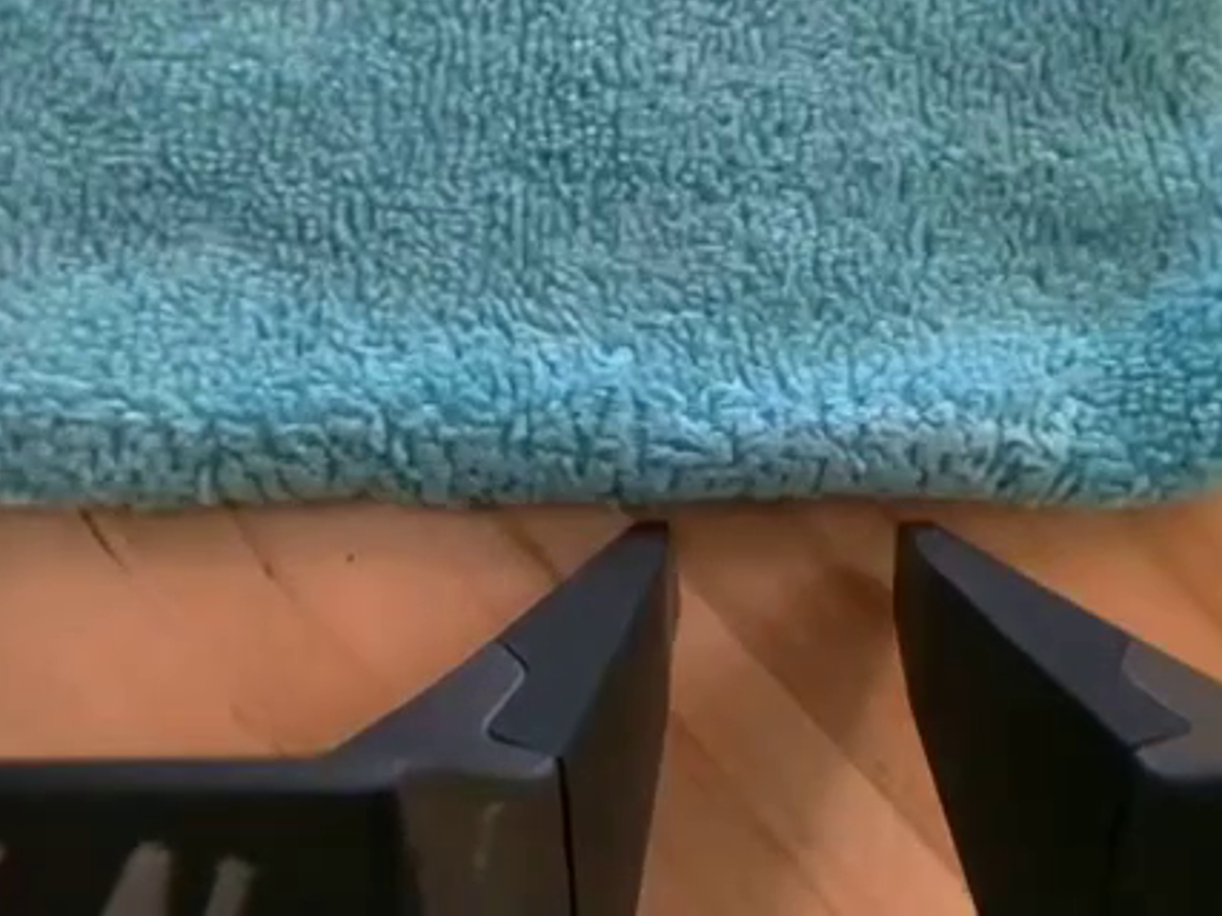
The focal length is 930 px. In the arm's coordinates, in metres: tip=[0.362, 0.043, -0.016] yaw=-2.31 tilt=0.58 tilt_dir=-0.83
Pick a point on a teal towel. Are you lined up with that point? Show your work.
Teal towel: pixel (442, 196)
Going straight down, the gripper lands at: (772, 564)
Error right in the image ≈ -0.041 m
Error up in the image ≈ 0.045 m
Image right, in the arm's axes = (cos(yaw), sin(yaw)) = (cos(-2.31), sin(-2.31)) = (-0.674, -0.739)
Image up, in the arm's axes = (-sin(yaw), cos(yaw)) = (0.739, -0.674)
Move = error right · image right + error up · image up = -0.041 · (-0.674, -0.739) + 0.045 · (0.739, -0.674) = (0.061, 0.000) m
Target = tip + move = (0.362, 0.043) + (0.061, 0.000) = (0.423, 0.043) m
Length of the move = √(0.061² + 0.000²) = 0.061 m
Lined up (within 0.02 m)? 0.061 ≥ 0.02, so no
